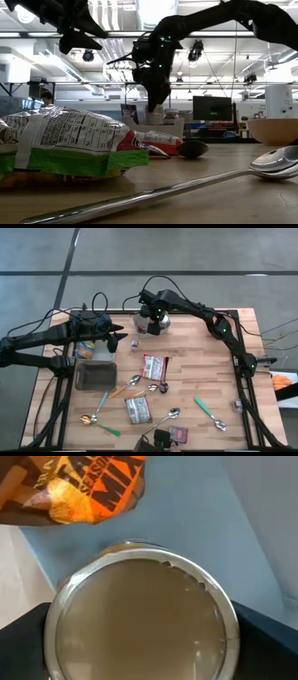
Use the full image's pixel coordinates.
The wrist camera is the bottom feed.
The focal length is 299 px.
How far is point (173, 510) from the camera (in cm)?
20.2
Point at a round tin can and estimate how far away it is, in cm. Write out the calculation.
Location: (141, 643)
Edge pixels: (44, 637), (238, 637)
Size in pixels = 238 - 44 = 194 px
Physical size ≈ 5.8 cm
Distance = focal length × physical size / size in pixels = 299 × 5.8 / 194 = 8.9 cm
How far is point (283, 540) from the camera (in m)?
0.179
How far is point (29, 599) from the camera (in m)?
0.206
